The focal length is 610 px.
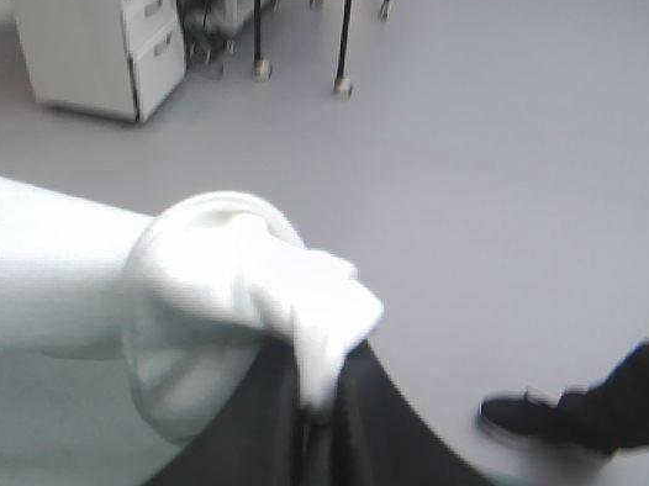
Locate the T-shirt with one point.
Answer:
(238, 278)

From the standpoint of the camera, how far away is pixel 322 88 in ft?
6.66

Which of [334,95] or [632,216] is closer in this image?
[632,216]

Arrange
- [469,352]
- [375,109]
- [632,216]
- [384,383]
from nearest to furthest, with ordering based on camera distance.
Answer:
[384,383] < [469,352] < [632,216] < [375,109]

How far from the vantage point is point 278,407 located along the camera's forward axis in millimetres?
89

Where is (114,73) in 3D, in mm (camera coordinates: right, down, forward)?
(-622, -502, 1772)

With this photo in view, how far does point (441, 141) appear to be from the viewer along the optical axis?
1802 millimetres

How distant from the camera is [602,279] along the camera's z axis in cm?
139.9

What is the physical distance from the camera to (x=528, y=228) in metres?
1.52

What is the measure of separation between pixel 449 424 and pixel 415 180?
735 mm

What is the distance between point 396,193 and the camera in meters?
1.60

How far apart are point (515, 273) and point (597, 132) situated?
74.3 centimetres

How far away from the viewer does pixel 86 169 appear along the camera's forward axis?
5.401 ft

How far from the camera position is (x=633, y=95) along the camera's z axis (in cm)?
206.8

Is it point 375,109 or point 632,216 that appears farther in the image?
point 375,109

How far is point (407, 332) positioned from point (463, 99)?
1.04 meters

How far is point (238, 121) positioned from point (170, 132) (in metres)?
0.21

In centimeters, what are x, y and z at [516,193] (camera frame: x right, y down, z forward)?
(50.7, -13.3, 162.5)
